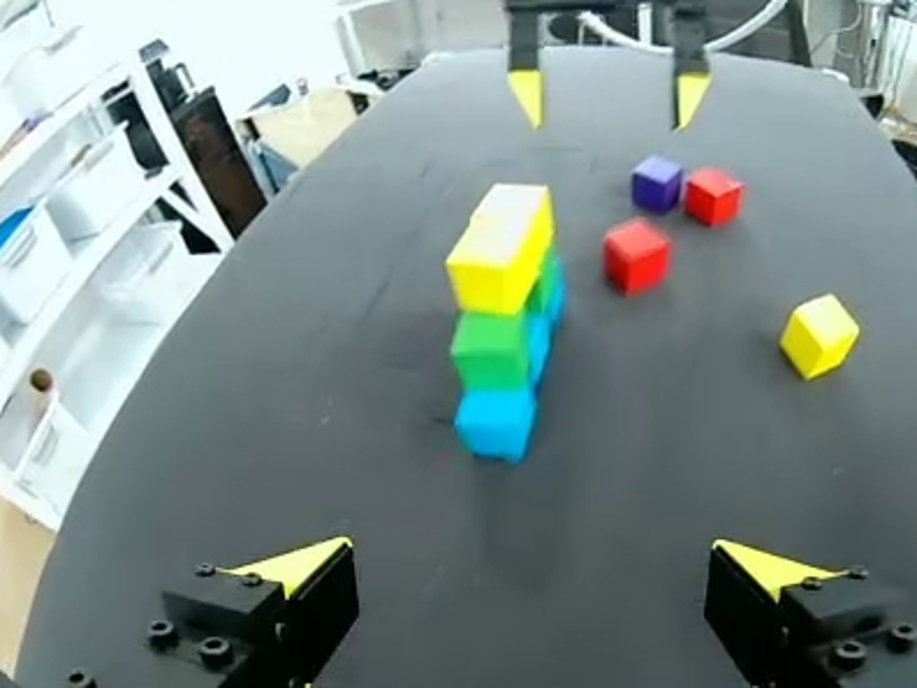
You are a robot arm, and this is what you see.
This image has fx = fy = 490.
- Can I get the width of the red cube seen at (x=637, y=253)? Round it.
- Roughly 2 in.
